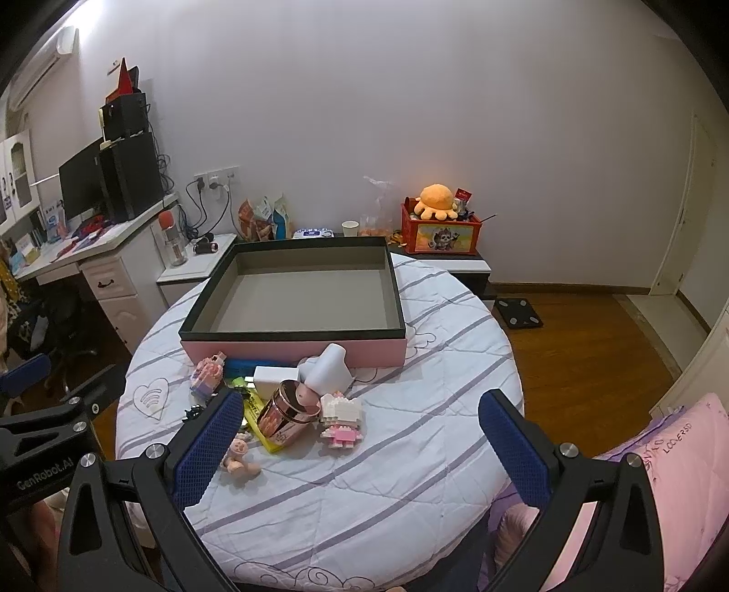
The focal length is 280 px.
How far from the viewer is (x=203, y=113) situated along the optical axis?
911 mm

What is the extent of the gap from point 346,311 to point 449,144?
1102 mm

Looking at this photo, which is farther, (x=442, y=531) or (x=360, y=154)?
(x=360, y=154)

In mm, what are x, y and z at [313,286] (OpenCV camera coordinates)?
(-76, -43, 461)

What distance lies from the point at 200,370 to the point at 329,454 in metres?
0.176

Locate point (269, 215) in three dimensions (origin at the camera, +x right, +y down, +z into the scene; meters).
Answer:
(-0.409, -0.442, 1.182)

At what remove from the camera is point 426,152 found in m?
1.102

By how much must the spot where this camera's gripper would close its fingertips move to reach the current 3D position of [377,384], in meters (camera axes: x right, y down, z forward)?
(0.020, 0.047, 0.186)

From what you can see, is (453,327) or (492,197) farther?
(492,197)

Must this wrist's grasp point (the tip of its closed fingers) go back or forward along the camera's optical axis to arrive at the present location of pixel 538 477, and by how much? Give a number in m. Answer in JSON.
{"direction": "back", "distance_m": 0.070}

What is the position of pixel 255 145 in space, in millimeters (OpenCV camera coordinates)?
(-472, -755, 1054)

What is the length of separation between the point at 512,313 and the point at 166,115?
215.4 cm

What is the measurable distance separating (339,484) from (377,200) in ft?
3.704

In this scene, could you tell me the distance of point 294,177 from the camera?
1.164 meters

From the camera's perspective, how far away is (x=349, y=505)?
0.682 feet

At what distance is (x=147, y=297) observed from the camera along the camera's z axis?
0.969m

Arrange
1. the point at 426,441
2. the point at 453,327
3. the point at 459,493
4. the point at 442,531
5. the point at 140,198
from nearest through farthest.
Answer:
the point at 442,531 < the point at 459,493 < the point at 426,441 < the point at 453,327 < the point at 140,198

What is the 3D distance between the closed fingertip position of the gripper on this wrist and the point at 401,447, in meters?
0.162

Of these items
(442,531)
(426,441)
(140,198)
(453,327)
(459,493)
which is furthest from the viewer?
(140,198)

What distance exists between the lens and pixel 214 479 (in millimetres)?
218

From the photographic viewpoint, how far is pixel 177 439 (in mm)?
68

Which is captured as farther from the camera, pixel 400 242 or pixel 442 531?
pixel 400 242

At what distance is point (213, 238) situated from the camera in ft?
4.176

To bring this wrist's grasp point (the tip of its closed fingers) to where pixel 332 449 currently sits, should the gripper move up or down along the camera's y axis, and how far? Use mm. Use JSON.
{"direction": "down", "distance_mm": 99}

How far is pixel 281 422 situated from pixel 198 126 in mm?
1389

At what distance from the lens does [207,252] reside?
1.156 m

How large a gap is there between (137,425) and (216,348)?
0.509 ft
